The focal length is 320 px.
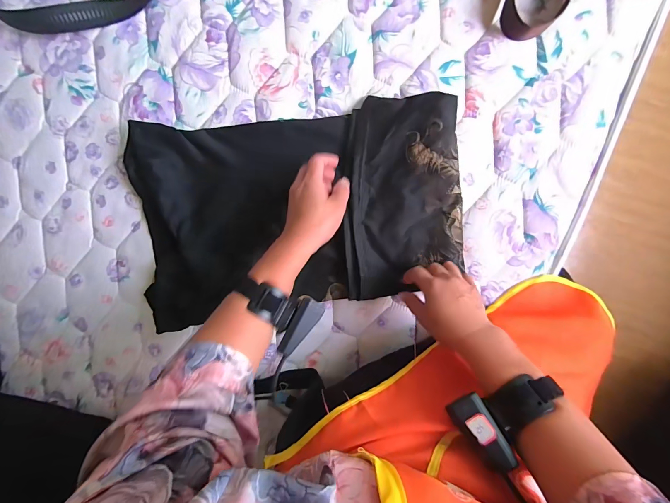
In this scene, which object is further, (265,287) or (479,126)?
(479,126)

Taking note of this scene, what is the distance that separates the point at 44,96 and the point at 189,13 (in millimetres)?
268

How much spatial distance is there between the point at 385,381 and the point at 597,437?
20.2cm

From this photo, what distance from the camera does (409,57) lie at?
0.45m

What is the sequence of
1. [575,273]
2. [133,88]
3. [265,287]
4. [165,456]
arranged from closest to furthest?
[165,456], [265,287], [133,88], [575,273]

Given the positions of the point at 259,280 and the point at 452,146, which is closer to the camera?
the point at 259,280

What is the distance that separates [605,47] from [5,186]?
92.9 centimetres

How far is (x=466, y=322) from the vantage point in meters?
0.36

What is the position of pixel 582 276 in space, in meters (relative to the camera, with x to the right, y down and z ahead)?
(0.723, 0.073, 0.926)

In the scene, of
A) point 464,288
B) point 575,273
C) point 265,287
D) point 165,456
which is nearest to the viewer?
point 165,456

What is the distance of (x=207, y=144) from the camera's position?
459mm

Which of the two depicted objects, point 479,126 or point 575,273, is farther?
point 575,273

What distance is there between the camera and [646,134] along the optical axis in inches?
36.63

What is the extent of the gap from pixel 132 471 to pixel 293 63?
0.50m

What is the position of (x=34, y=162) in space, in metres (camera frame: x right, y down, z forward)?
(-0.477, -0.142, 0.505)

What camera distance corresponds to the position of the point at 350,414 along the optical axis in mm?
356

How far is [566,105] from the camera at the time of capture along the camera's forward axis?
1.460 feet

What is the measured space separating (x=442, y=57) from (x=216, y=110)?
0.34 metres

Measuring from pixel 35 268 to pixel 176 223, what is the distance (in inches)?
11.04

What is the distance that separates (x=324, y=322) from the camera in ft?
1.63

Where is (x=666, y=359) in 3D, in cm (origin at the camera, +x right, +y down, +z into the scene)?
(96.5, 31.4, 92.4)

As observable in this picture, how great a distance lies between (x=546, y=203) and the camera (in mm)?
453

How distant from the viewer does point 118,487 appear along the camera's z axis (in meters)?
0.19
